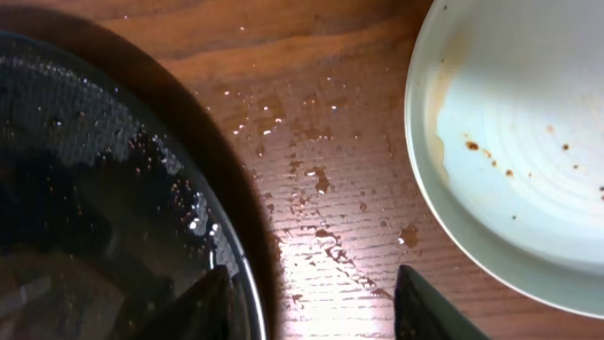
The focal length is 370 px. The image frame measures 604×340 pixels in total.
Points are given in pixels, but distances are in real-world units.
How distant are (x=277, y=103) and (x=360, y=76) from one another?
0.155ft

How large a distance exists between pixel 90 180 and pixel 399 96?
19.3cm

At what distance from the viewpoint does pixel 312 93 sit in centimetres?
19.8

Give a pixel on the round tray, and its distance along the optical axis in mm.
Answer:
[61, 187], 240 mm

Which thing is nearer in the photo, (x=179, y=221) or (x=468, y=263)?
(x=468, y=263)

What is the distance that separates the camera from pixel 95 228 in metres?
0.24

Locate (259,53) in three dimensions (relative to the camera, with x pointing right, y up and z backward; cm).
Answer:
(-2.3, 6.3, -19.9)

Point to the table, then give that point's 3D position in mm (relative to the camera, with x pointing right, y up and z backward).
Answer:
(324,72), at (12, 51, -194)

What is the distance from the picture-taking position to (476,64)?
16.7 cm

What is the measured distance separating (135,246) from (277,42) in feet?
0.51

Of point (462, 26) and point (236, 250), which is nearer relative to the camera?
point (462, 26)

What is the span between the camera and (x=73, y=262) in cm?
25.1

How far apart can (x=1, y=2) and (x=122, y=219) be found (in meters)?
0.15

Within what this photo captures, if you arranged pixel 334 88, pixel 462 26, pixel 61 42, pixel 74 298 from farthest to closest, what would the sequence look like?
pixel 74 298
pixel 61 42
pixel 334 88
pixel 462 26

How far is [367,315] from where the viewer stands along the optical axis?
218mm

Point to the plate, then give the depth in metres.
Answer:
(565, 107), 0.163 metres

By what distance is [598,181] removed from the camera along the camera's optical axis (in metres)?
0.17

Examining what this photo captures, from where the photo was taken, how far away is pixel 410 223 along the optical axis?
201 millimetres

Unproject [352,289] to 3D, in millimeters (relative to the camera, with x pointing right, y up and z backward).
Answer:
(30, -69, -216)

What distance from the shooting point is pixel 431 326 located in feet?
0.22
